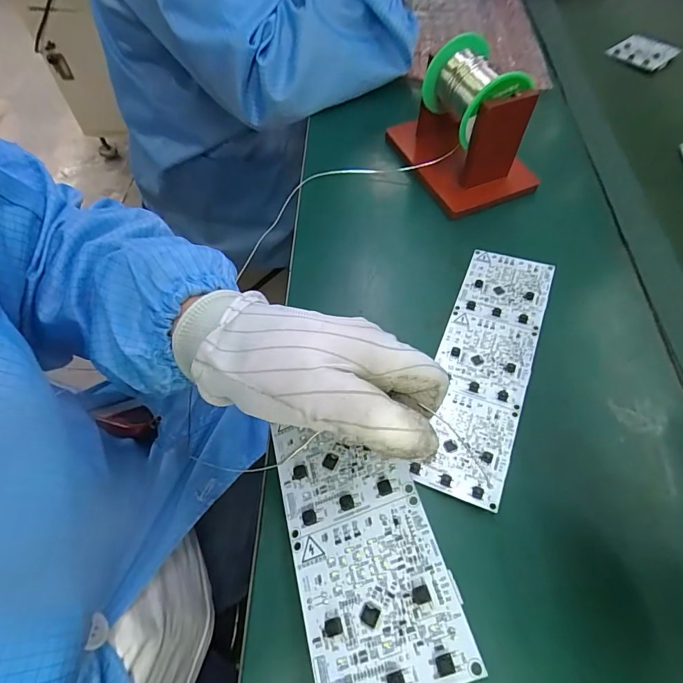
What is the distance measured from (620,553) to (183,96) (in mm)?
756

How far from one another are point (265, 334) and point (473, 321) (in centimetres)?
19.6

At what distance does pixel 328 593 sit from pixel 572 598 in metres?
0.159

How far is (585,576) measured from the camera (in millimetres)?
254

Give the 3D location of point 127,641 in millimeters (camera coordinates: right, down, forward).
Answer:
(-131, 183, 256)

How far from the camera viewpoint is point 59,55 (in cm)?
129.8

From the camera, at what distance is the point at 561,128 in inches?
18.21

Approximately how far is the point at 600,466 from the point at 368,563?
7.43 inches

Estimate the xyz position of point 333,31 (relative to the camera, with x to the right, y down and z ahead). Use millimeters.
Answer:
(-9, -336, 455)

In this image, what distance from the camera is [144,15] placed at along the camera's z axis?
1.637 ft

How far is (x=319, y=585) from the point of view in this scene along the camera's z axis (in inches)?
7.47

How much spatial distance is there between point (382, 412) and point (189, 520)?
0.230 m

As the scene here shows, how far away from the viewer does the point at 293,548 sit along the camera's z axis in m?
0.203

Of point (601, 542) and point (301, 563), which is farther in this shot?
point (601, 542)

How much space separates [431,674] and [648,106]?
2.352 ft

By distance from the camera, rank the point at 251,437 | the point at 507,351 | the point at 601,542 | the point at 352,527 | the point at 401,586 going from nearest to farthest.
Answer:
the point at 401,586 → the point at 352,527 → the point at 601,542 → the point at 507,351 → the point at 251,437

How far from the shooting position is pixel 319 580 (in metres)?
0.191

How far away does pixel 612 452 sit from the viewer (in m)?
0.287

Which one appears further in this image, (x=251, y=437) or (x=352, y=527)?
(x=251, y=437)

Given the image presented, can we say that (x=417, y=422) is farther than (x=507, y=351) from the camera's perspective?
No

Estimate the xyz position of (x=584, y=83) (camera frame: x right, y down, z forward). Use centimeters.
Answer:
(34.9, -37.1, 60.3)

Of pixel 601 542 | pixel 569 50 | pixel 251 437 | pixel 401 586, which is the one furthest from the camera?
pixel 569 50

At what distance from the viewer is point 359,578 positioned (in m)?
0.187
